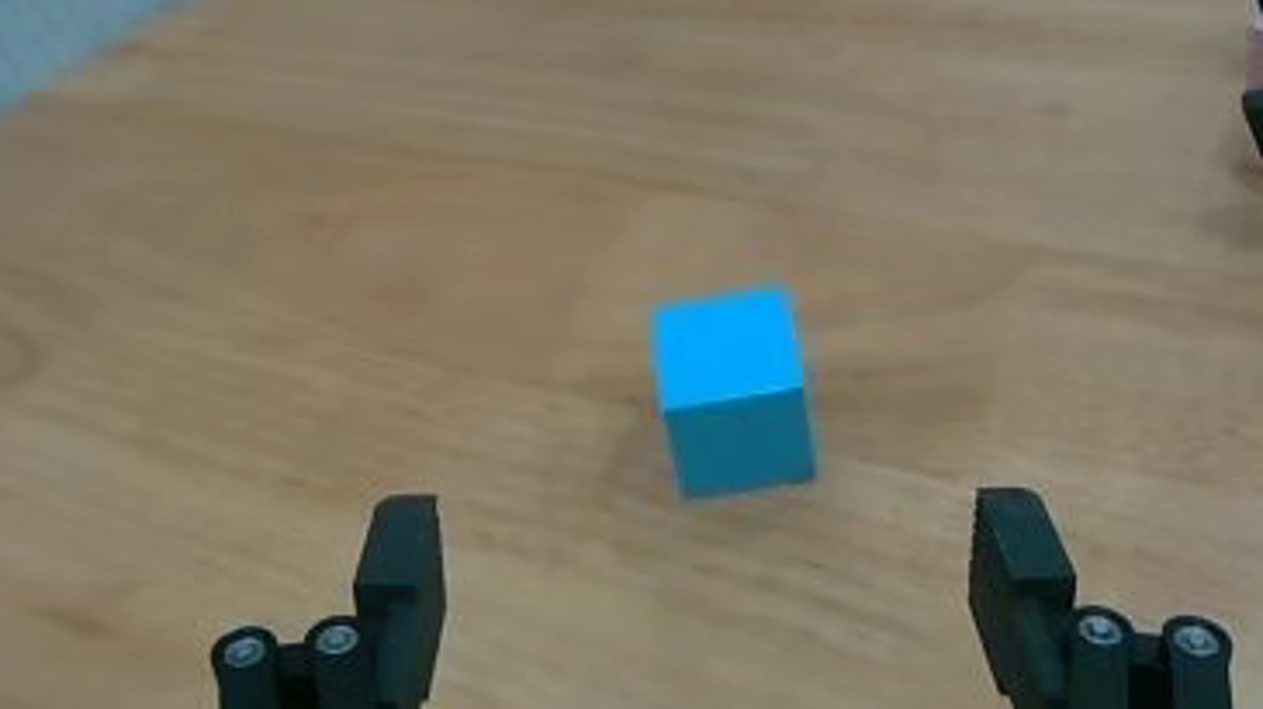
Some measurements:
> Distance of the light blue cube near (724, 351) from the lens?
The camera is 28.5cm from the light blue cube near (724, 351).
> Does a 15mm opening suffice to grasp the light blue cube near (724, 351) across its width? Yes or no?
no
